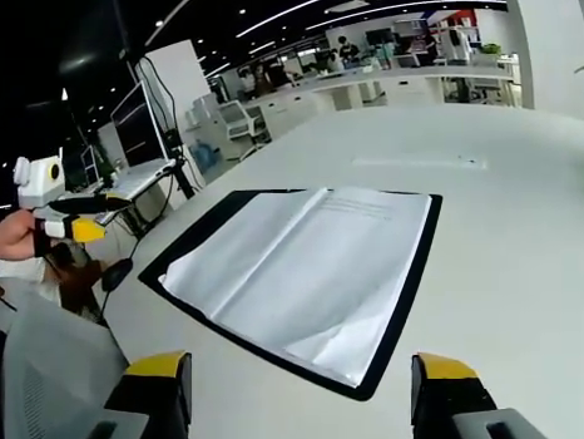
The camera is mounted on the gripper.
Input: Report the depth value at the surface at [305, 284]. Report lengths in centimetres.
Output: Approximately 29.1 centimetres
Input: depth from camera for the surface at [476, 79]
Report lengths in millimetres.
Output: Approximately 2848 millimetres
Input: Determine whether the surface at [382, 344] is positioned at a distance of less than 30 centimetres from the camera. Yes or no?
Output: Yes
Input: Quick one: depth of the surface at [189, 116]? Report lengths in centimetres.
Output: Approximately 398.6 centimetres
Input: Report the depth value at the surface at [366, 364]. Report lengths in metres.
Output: Approximately 0.192 metres
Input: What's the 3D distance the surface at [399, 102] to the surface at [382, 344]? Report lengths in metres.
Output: Approximately 2.409 metres
